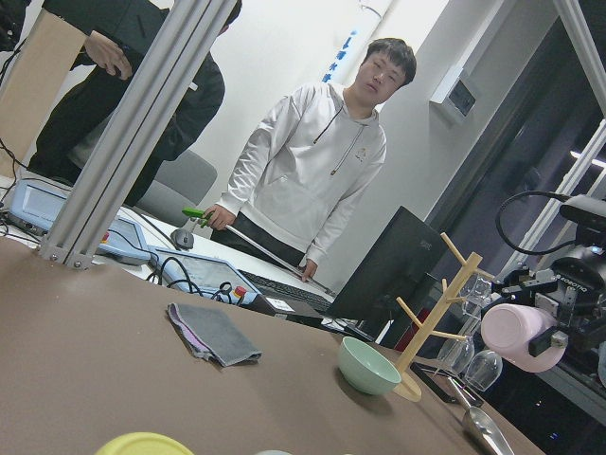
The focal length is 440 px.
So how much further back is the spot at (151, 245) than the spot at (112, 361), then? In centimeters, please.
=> Around 72.0 centimetres deeper.
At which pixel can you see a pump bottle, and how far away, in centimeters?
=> I can't answer that: there isn't a pump bottle in the photo.
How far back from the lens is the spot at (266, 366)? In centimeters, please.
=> I'd say 70.3 centimetres.
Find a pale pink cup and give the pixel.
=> (517, 332)
